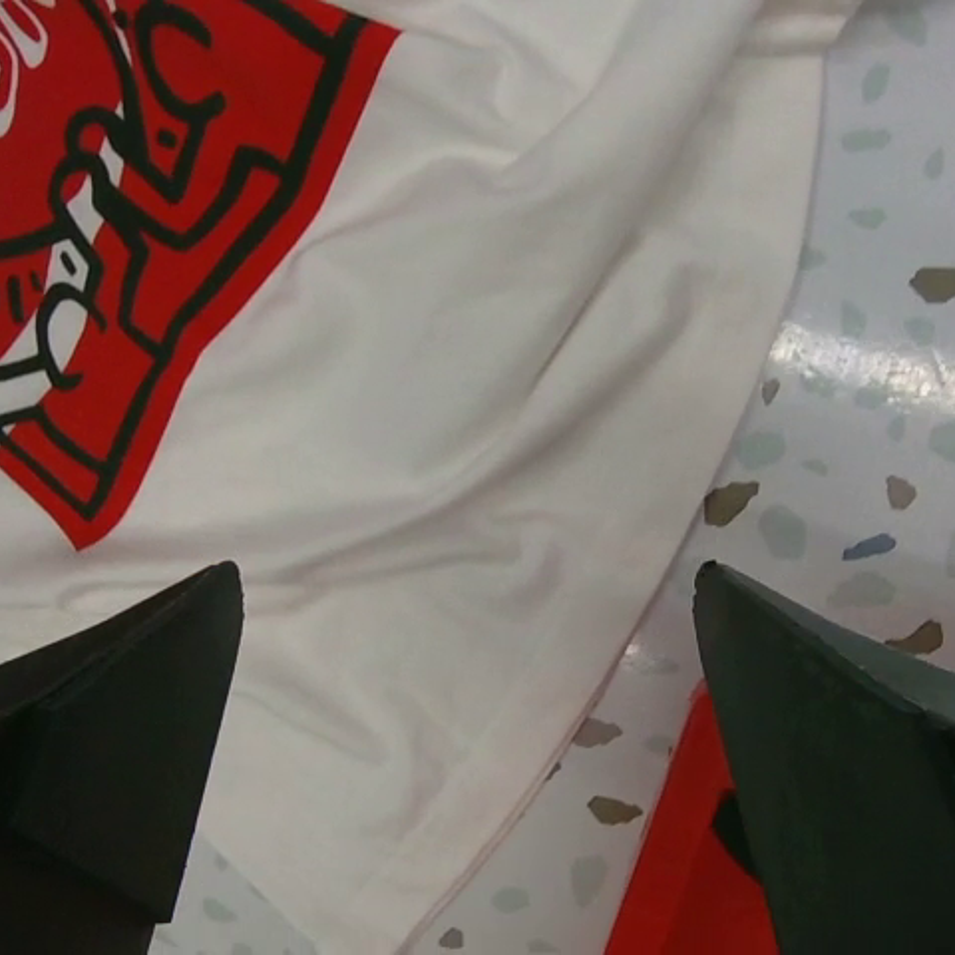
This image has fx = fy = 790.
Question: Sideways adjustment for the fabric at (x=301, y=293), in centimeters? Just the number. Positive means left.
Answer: 6.3

